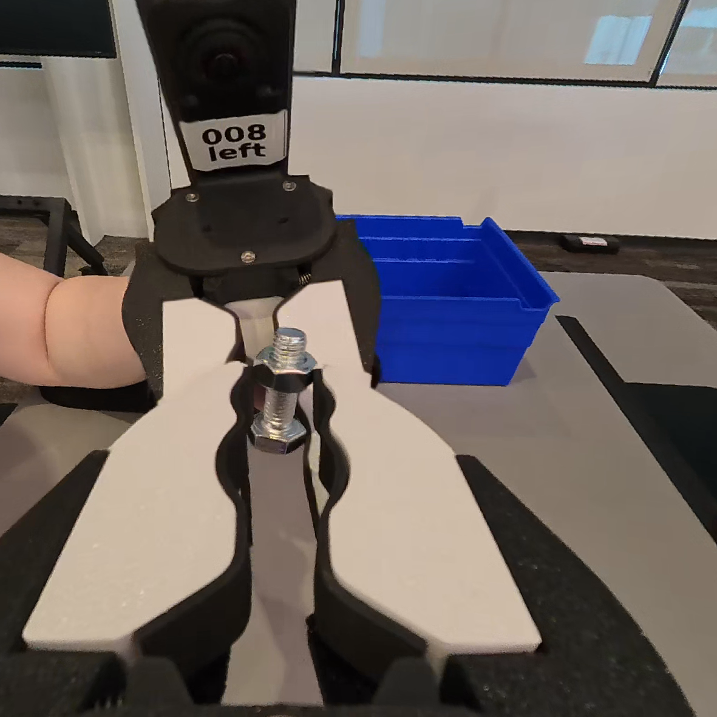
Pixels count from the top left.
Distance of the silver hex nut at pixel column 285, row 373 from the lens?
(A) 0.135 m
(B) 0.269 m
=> A
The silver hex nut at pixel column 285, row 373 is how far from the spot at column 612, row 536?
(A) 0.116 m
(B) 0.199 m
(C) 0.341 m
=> C
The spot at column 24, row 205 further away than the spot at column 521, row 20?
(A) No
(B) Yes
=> A
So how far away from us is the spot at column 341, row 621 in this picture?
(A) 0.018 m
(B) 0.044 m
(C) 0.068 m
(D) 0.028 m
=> C
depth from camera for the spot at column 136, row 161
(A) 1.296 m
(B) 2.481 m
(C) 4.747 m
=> B
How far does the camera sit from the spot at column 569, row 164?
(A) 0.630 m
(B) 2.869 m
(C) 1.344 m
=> B
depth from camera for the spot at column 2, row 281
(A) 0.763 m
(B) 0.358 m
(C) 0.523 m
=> B
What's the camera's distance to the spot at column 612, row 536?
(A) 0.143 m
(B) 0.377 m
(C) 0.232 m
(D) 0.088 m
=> B
